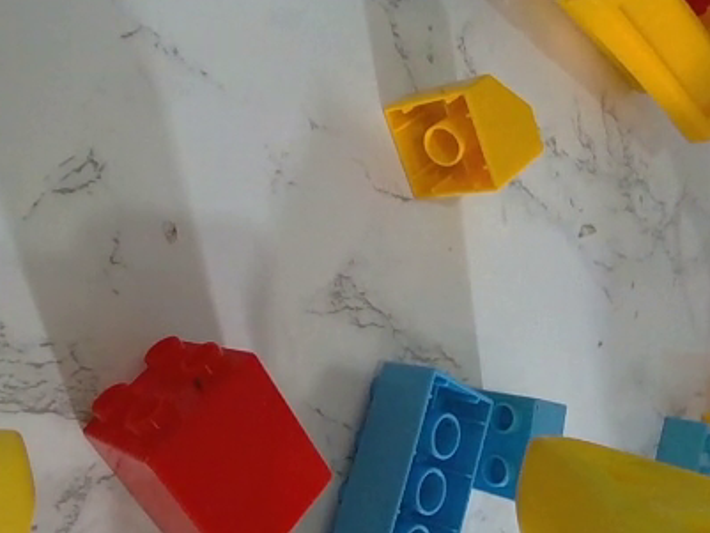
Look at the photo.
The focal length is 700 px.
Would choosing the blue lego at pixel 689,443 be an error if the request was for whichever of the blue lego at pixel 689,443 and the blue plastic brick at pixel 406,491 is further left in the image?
Yes

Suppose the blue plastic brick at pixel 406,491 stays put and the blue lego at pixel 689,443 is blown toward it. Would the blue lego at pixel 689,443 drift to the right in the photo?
No

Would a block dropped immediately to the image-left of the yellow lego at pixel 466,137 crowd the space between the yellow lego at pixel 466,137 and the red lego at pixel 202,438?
Yes

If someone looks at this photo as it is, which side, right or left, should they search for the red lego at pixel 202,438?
Left

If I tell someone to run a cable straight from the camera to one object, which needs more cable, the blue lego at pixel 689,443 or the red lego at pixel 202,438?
The blue lego

